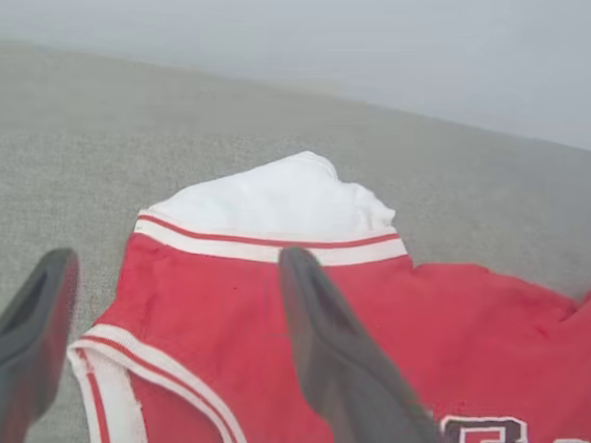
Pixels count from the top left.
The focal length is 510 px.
the surface at column 190, row 74 to the surface at column 562, row 25 dist - 528mm.
the surface at column 18, row 119 to the surface at column 402, row 147 dist - 318mm.
the surface at column 577, row 398 to the surface at column 266, row 27 dist - 495mm.
the surface at column 190, row 74 distance from lens - 448mm.
